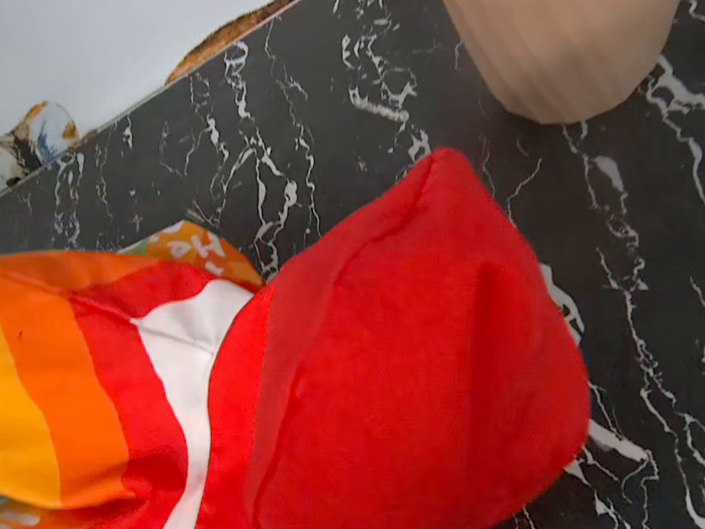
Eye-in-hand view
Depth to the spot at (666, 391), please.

28.0 centimetres

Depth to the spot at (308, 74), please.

47.5 centimetres

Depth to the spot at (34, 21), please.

51.5 centimetres

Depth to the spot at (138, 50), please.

55.7 centimetres

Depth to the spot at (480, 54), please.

31.8 centimetres

